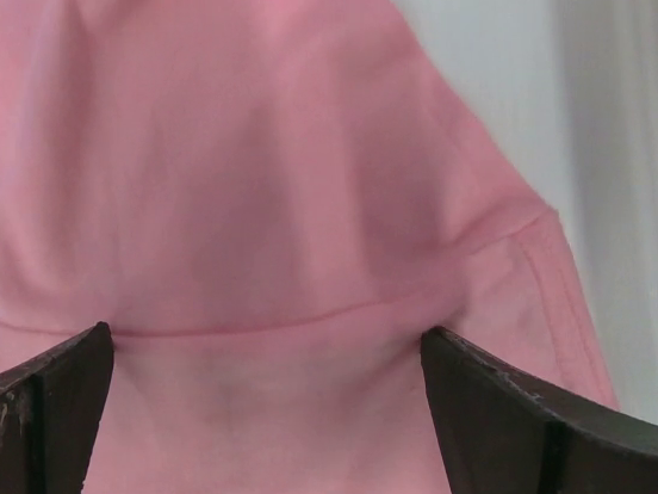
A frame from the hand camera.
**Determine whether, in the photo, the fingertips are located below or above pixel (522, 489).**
Above.

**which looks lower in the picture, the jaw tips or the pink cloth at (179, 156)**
The jaw tips.

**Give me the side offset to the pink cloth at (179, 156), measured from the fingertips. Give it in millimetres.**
Left by 25 millimetres.

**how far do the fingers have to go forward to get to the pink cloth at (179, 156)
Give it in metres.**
Approx. 0.038 metres.

